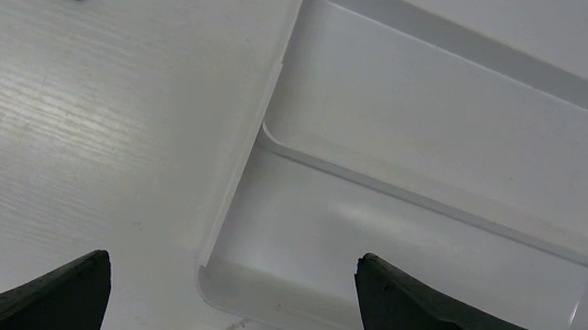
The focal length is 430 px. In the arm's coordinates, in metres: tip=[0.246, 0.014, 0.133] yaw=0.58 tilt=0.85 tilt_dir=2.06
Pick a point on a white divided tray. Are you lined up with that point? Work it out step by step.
White divided tray: pixel (421, 144)
Where the gripper would land if lowered vertically: (221, 239)
Error right in the picture ≈ 0.131 m
Error up in the picture ≈ 0.058 m
Picture right, in the arm's axes = (cos(yaw), sin(yaw)) = (cos(0.58), sin(0.58)) = (0.836, 0.548)
Picture up, in the arm's axes = (-sin(yaw), cos(yaw)) = (-0.548, 0.836)
Move = error right × picture right + error up × picture up = 0.131 × (0.836, 0.548) + 0.058 × (-0.548, 0.836) = (0.078, 0.120) m
Target = tip + move = (0.246, 0.014) + (0.078, 0.120) = (0.324, 0.134) m
Distance to move = √(0.078² + 0.120²) = 0.143 m
Lined up (within 0.02 m)? 0.143 ≥ 0.02, so no
